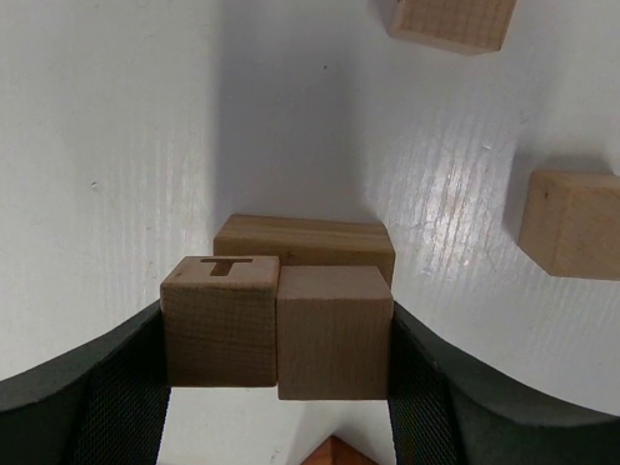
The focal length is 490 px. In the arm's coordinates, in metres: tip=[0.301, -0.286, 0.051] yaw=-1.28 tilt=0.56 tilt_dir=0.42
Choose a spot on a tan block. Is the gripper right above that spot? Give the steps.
Tan block: at (296, 240)
Going straight down, the gripper lands at: (280, 307)
Offset right in the image ≈ 0.004 m
Offset up in the image ≈ 0.016 m
Image right, in the arm's axes = (cos(yaw), sin(yaw)) = (cos(-1.28), sin(-1.28)) = (0.287, -0.958)
Image up, in the arm's axes = (-sin(yaw), cos(yaw)) = (0.958, 0.287)
Move = offset right × image right + offset up × image up = 0.004 × (0.287, -0.958) + 0.016 × (0.958, 0.287) = (0.016, 0.001) m
Goal = tip + move = (0.301, -0.286) + (0.016, 0.001) = (0.317, -0.285) m
Distance to move = √(0.016² + 0.001²) = 0.016 m
Lined up (within 0.02 m)? 0.016 < 0.02, so yes
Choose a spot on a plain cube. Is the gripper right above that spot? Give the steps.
Plain cube: at (333, 309)
Going straight down, the gripper lands at: (280, 307)
Offset right in the image ≈ 0.016 m
Offset up in the image ≈ 0.010 m
Image right, in the arm's axes = (cos(yaw), sin(yaw)) = (cos(-1.28), sin(-1.28)) = (0.287, -0.958)
Image up, in the arm's axes = (-sin(yaw), cos(yaw)) = (0.958, 0.287)
Move = offset right × image right + offset up × image up = 0.016 × (0.287, -0.958) + 0.010 × (0.958, 0.287) = (0.014, -0.012) m
Goal = tip + move = (0.301, -0.286) + (0.014, -0.012) = (0.315, -0.298) m
Distance to move = √(0.014² + (-0.012)²) = 0.018 m
Lined up (within 0.02 m)? 0.018 < 0.02, so yes
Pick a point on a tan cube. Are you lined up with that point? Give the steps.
Tan cube: at (589, 226)
Going straight down, the gripper lands at: (280, 307)
Offset right in the image ≈ 0.094 m
Offset up in the image ≈ 0.024 m
Image right, in the arm's axes = (cos(yaw), sin(yaw)) = (cos(-1.28), sin(-1.28)) = (0.287, -0.958)
Image up, in the arm's axes = (-sin(yaw), cos(yaw)) = (0.958, 0.287)
Move = offset right × image right + offset up × image up = 0.094 × (0.287, -0.958) + 0.024 × (0.958, 0.287) = (0.050, -0.083) m
Goal = tip + move = (0.301, -0.286) + (0.050, -0.083) = (0.351, -0.369) m
Distance to move = √(0.050² + (-0.083)²) = 0.097 m
Lined up (within 0.02 m)? 0.097 ≥ 0.02, so no
